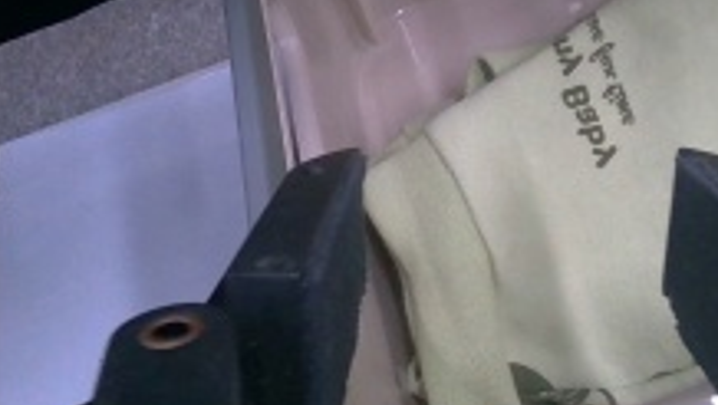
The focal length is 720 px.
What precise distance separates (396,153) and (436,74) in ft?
0.214

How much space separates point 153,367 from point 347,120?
15.2cm

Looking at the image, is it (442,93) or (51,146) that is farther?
(51,146)

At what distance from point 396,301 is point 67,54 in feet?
4.064

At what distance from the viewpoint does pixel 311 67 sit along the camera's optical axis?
193 millimetres

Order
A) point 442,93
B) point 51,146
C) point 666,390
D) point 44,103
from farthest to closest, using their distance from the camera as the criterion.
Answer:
point 44,103 > point 51,146 > point 442,93 > point 666,390

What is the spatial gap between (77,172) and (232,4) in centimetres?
12.3

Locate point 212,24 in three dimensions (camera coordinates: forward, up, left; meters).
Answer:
(1.213, 0.296, 0.238)

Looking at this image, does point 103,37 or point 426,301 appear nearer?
point 426,301

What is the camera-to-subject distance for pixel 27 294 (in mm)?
234

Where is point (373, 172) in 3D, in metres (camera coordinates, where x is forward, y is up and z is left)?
(0.173, 0.007, -0.004)

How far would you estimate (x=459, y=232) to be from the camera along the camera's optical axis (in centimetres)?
16.3

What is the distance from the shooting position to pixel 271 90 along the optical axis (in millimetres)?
137

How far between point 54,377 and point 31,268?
3.8 centimetres

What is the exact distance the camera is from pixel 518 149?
168 mm

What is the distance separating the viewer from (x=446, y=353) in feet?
0.515

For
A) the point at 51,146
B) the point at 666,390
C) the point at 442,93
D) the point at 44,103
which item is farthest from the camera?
the point at 44,103

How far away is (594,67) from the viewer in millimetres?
171

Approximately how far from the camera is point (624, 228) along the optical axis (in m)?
0.160

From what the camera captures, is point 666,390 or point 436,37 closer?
point 666,390

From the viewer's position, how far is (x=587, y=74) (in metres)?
0.170

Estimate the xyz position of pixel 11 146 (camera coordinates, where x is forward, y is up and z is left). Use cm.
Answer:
(26.4, 2.0, 11.8)

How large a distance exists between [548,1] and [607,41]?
6.5 centimetres
